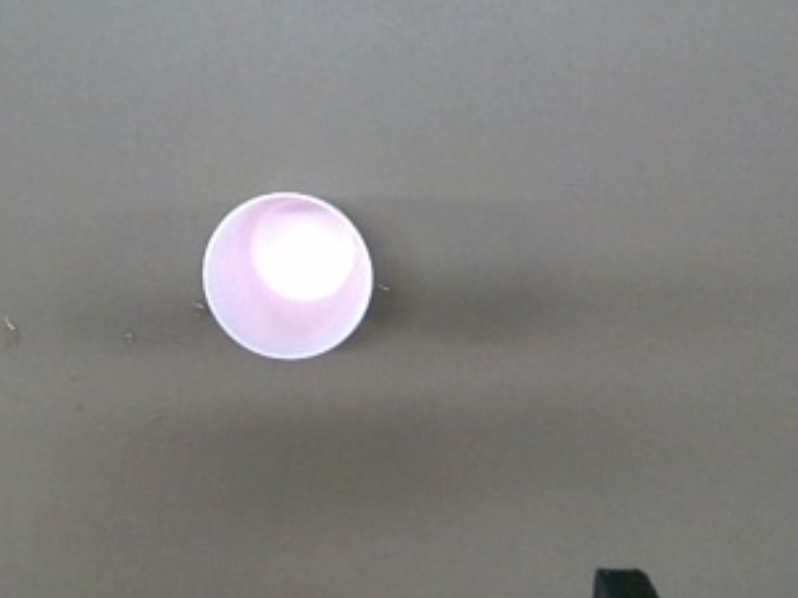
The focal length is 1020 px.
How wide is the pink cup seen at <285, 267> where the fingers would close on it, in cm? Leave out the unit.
8.4
